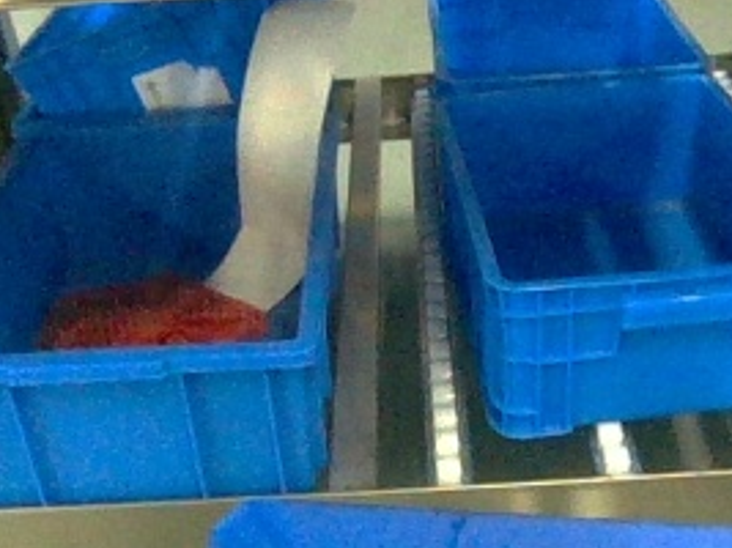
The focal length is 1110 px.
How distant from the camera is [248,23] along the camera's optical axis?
4.143 ft

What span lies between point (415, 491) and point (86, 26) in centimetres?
70.1

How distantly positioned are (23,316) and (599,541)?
1.15 metres

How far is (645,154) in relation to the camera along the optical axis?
1306 mm

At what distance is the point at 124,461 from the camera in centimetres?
92.1

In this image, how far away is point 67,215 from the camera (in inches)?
51.43

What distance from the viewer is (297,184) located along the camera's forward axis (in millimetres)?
1236

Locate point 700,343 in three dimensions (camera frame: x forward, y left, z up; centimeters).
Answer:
(95.5, -29.2, -6.2)

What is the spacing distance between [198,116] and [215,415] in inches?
19.27

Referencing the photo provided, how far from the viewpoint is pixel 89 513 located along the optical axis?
36.77 inches

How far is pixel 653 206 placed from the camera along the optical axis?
1.33 metres

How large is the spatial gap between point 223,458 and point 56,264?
456 mm

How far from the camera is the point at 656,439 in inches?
40.18

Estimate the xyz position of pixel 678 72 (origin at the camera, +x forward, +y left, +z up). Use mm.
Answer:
(1280, -362, 234)

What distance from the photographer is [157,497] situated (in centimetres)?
94.1

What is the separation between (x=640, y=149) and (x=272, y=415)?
2.061 feet

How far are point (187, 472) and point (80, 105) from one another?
558mm

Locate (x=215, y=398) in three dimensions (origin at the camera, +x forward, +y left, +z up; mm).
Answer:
(882, 120, -100)
